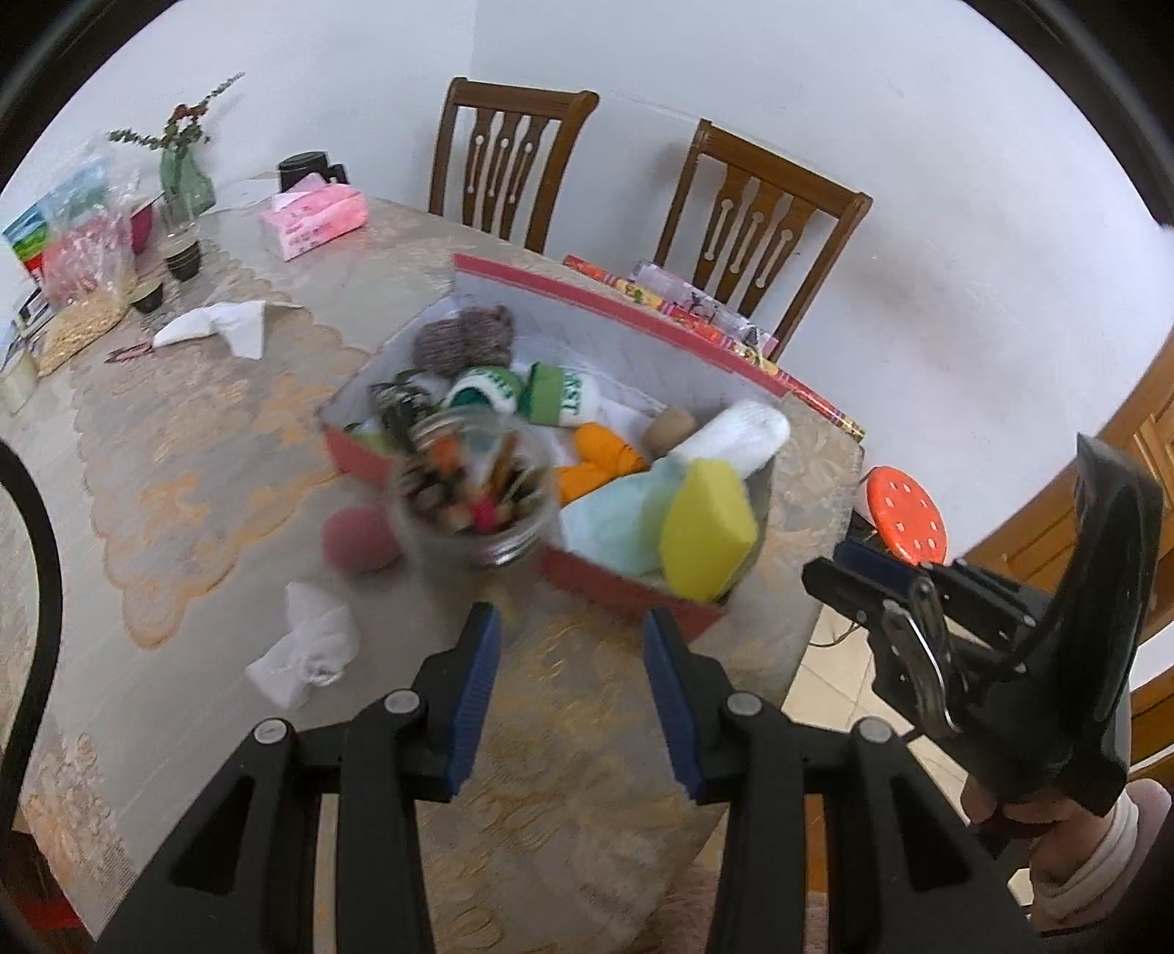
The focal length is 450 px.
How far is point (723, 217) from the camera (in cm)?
80.7
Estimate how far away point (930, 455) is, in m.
0.923
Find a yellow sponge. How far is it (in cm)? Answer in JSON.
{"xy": [711, 531], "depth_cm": 21.0}
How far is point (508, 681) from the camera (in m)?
0.235
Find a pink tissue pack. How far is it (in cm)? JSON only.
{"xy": [332, 210], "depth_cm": 44.3}
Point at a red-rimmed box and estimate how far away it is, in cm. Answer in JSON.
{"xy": [637, 352], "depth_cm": 31.4}
